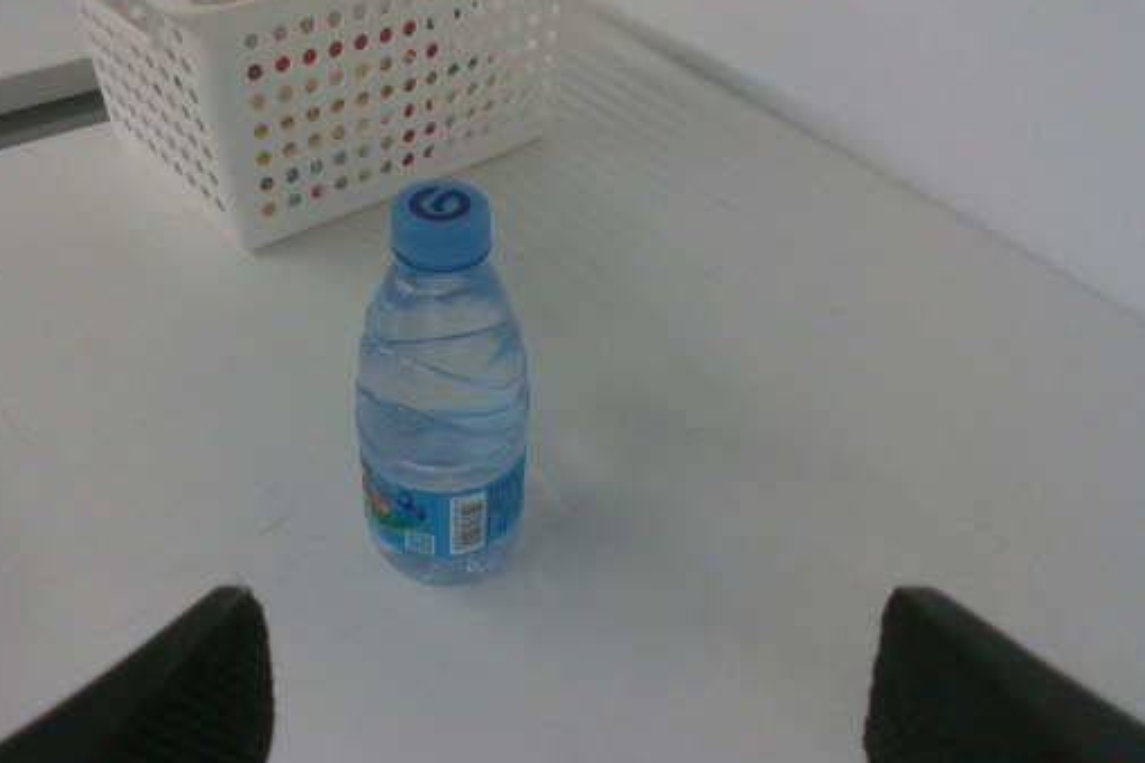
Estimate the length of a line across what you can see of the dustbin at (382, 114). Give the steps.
True span ≈ 27.7 cm
Endpoints: (109, 114), (552, 114)
Apparent span = 552 - 109 = 443 px
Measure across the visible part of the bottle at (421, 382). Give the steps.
True span ≈ 6.0 cm
Endpoints: (356, 382), (529, 382)
Apparent span = 529 - 356 = 173 px
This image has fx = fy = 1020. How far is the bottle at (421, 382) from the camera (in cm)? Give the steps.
Depth = focal length * true span / apparent span = 1020 * 6.0 / 173 = 35.4 cm
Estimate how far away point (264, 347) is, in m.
0.523
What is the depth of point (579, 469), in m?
0.474
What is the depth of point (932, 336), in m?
0.558
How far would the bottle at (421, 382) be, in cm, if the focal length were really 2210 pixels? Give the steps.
Depth = focal length * true span / apparent span = 2210 * 6.0 / 173 = 76.6 cm
